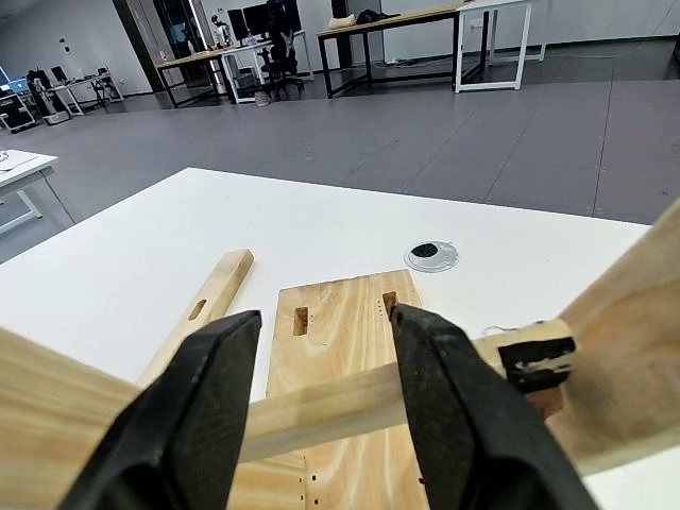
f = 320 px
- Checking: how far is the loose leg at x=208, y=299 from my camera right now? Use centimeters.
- 33.7 cm
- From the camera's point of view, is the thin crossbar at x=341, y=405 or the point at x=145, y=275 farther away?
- The point at x=145, y=275
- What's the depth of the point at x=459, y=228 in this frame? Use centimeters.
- 34.9 cm
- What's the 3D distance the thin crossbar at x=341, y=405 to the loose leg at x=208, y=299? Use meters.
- 0.276 m
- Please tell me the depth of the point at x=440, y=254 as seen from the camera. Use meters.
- 0.326 m
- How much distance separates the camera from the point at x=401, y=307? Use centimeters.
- 8.6 cm
